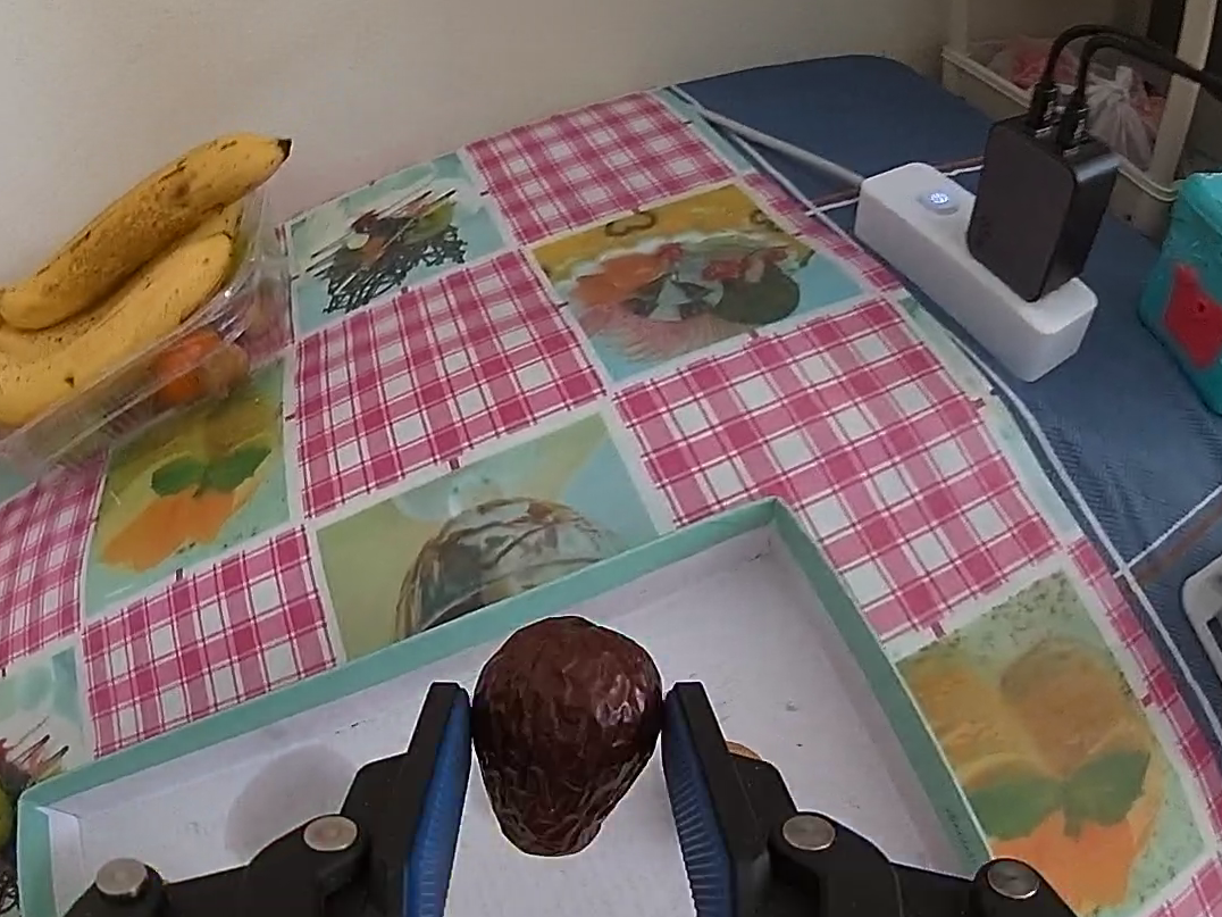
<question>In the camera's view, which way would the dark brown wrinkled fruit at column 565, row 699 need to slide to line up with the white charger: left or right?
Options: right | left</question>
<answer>right</answer>
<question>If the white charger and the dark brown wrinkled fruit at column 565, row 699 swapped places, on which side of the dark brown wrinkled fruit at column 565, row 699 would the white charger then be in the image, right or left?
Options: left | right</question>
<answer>left</answer>
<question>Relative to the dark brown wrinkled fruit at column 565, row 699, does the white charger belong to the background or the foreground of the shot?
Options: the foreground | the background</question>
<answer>the background</answer>
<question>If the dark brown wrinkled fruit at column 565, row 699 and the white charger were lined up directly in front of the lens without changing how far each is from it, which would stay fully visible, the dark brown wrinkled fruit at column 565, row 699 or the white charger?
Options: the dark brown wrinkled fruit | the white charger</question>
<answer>the dark brown wrinkled fruit</answer>
